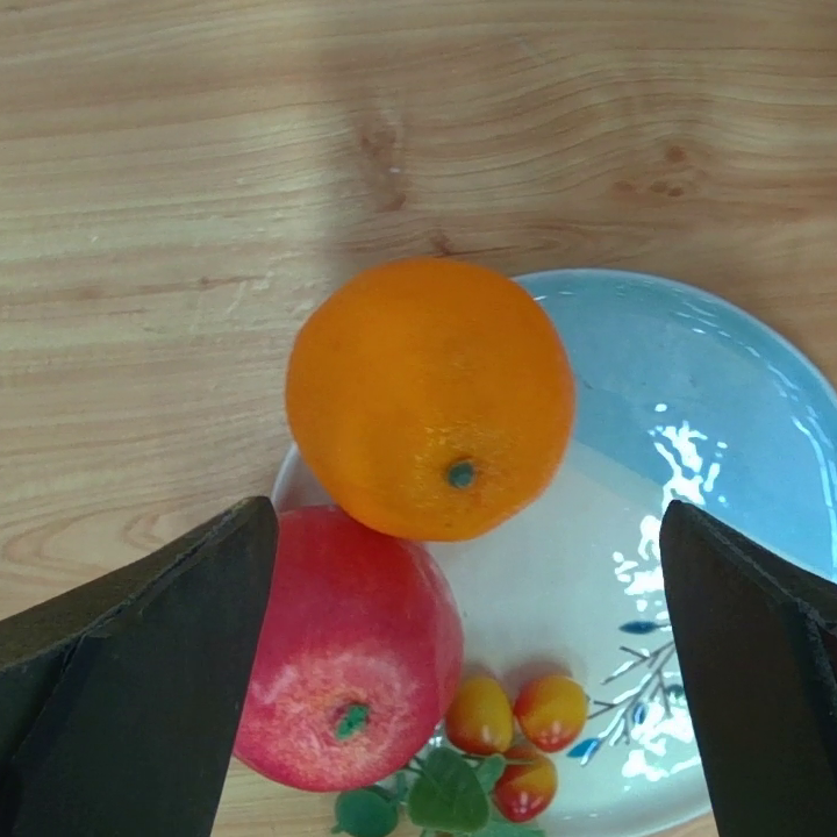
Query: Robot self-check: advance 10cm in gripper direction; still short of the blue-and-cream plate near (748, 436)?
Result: No.
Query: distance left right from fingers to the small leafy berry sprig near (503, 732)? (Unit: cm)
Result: 1.1 to the right
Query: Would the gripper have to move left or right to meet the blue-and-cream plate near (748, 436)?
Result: right
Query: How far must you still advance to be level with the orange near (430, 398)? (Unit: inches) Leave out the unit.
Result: 1.3
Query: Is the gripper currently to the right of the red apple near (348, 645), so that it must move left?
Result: Yes.
